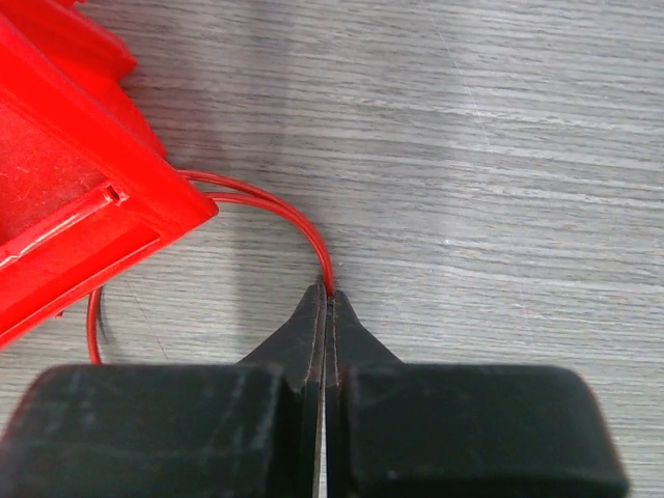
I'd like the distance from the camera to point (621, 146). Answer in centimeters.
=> 14.8 centimeters
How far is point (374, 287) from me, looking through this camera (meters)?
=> 0.154 meters
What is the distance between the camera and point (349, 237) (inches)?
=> 5.9 inches
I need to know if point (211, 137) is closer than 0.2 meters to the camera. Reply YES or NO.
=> YES
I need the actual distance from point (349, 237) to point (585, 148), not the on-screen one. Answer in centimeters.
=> 9.2 centimeters
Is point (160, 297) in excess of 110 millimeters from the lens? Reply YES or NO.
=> YES
